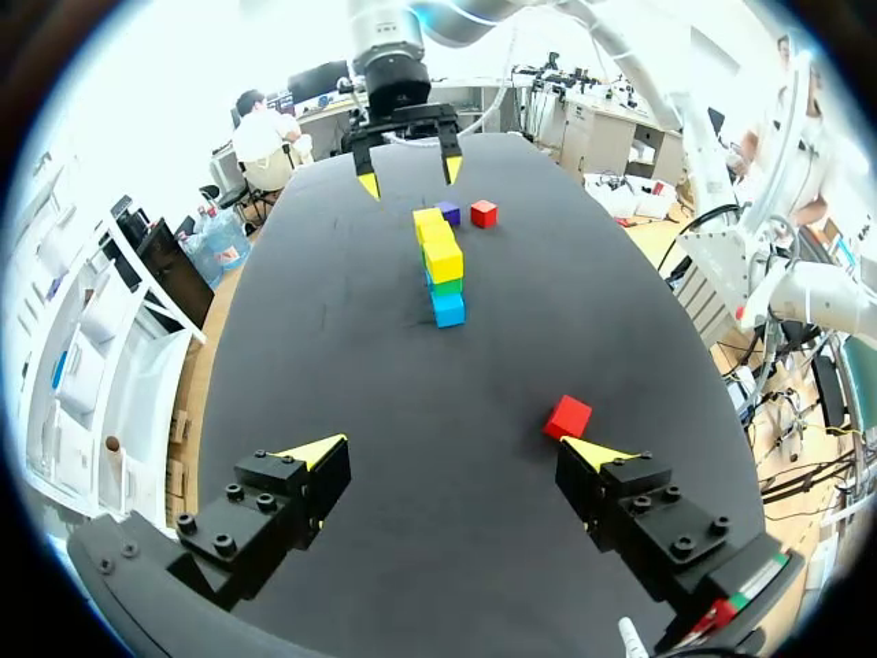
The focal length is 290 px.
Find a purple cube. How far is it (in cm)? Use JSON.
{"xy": [455, 209], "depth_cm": 41.0}
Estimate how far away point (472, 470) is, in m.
0.235
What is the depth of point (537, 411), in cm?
26.3
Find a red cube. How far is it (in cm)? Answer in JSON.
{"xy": [567, 421], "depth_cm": 22.7}
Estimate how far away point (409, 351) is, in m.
0.308
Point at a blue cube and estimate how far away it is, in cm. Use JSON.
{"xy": [448, 307], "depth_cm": 30.1}
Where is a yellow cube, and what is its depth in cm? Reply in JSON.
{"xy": [443, 254], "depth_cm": 26.0}
